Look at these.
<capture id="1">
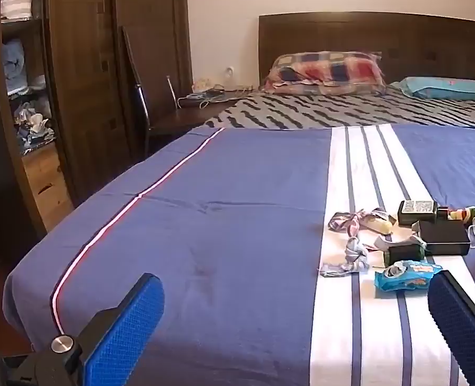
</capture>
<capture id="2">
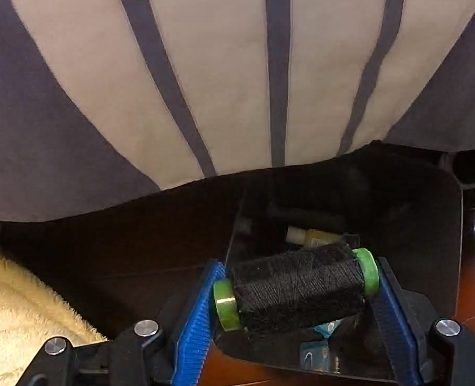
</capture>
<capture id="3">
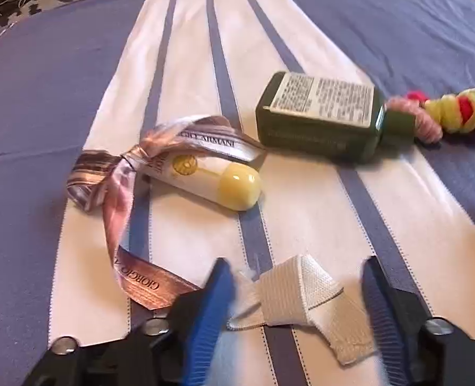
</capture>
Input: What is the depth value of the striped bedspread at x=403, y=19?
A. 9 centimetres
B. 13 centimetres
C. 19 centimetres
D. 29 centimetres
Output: D
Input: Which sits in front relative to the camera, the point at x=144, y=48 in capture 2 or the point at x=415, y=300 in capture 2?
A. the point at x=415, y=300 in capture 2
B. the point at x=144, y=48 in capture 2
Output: A
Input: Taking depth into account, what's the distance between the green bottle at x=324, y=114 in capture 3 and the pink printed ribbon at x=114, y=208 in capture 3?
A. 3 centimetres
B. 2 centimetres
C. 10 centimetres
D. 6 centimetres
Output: C
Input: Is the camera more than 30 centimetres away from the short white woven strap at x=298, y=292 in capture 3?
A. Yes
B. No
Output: B
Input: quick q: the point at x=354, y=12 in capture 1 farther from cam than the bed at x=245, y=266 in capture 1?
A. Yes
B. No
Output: A
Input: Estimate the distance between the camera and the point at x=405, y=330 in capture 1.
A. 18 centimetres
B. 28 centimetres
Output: B
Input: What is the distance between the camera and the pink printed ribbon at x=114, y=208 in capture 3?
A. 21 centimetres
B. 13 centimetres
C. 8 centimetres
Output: B
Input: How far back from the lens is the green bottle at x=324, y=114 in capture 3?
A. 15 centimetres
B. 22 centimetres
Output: A
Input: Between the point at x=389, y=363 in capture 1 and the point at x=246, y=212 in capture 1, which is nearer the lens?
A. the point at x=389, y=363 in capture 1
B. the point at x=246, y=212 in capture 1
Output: A
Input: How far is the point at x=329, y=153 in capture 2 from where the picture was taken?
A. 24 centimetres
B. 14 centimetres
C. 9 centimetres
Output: A
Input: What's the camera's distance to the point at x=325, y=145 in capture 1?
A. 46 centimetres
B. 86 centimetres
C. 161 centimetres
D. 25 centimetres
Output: B
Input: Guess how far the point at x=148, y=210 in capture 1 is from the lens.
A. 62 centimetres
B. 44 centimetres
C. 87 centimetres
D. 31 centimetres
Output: A
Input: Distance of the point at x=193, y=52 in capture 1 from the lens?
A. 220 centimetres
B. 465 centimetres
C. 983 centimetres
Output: A
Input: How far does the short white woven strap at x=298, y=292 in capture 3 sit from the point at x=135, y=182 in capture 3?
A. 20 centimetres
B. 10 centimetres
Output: B
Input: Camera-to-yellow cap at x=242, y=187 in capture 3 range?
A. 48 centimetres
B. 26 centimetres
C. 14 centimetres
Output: C
